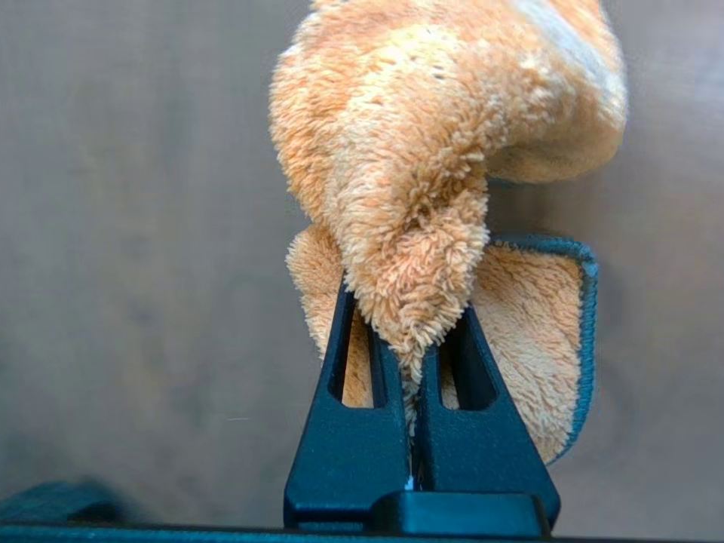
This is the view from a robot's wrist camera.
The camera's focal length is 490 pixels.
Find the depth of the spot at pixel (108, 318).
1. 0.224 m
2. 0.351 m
2

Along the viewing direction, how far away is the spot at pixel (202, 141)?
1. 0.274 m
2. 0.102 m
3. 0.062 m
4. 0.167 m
1

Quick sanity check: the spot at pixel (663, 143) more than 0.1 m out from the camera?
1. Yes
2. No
1

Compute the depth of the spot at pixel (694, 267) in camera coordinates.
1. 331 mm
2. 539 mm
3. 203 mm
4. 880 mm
3

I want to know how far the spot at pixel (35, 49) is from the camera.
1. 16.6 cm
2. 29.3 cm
2

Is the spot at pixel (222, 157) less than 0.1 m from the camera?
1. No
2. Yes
1

